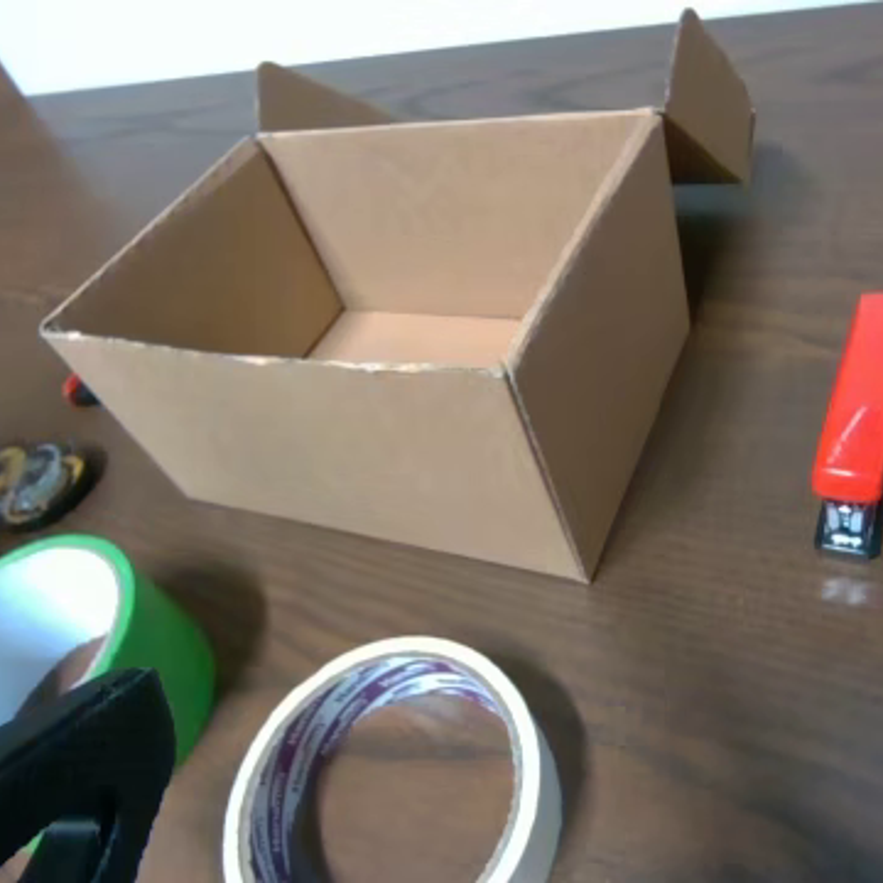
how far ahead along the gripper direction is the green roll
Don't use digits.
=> seventeen centimetres
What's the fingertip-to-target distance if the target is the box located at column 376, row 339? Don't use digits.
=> thirty-two centimetres
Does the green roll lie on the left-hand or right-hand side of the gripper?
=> left
